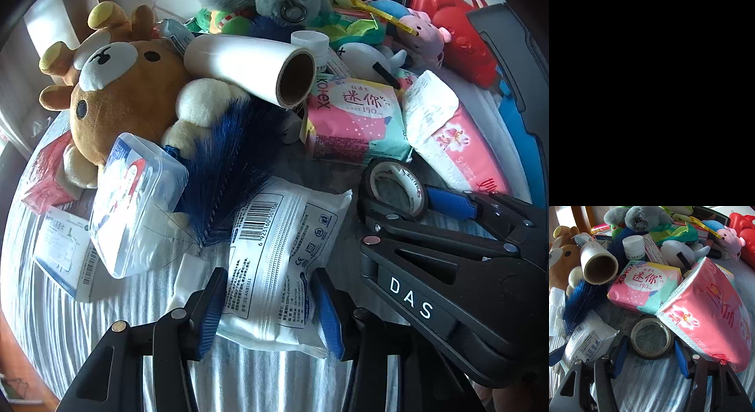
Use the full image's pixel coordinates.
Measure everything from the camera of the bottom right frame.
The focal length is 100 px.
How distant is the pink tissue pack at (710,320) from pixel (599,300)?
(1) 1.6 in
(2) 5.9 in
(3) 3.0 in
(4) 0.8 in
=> 2
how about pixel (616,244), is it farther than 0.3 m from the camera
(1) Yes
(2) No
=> 2
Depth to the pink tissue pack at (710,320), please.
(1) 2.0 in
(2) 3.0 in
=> 1
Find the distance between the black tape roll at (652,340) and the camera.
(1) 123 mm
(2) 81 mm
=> 1
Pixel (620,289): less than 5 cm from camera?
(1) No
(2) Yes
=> 1
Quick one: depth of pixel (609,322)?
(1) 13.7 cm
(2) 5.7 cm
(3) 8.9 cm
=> 1
